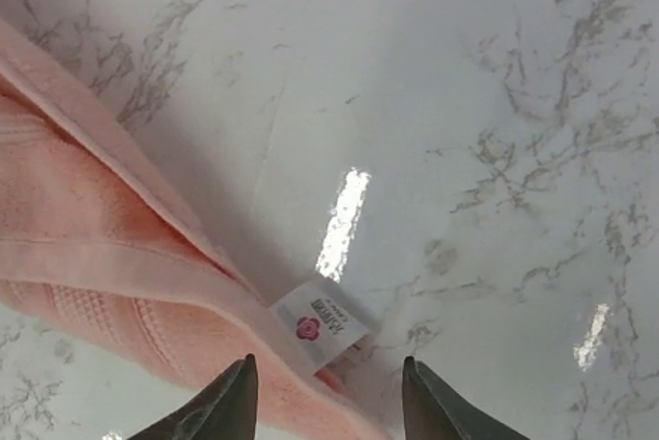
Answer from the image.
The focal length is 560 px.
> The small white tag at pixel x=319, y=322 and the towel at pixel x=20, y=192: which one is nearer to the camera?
The small white tag sits closer.
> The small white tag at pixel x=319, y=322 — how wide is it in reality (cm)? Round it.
2 centimeters or so.
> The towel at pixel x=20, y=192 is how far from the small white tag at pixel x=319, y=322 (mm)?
About 154 millimeters, straight-line.
